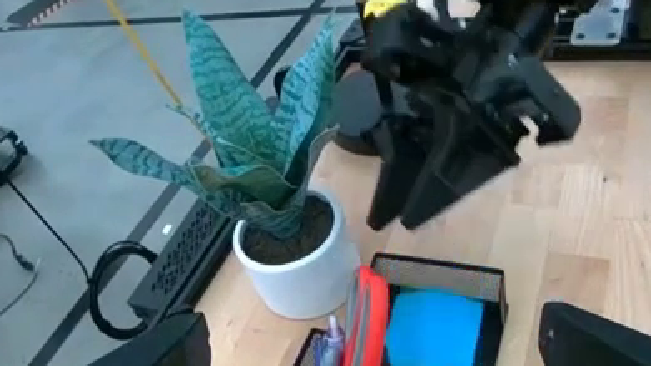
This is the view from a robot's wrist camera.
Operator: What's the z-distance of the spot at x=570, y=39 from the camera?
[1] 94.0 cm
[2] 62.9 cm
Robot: [2]
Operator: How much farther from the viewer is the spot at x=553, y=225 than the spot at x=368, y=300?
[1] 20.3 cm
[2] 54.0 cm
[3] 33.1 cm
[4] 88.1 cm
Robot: [1]
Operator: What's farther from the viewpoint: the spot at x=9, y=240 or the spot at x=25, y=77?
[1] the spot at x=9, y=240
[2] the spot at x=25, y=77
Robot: [2]
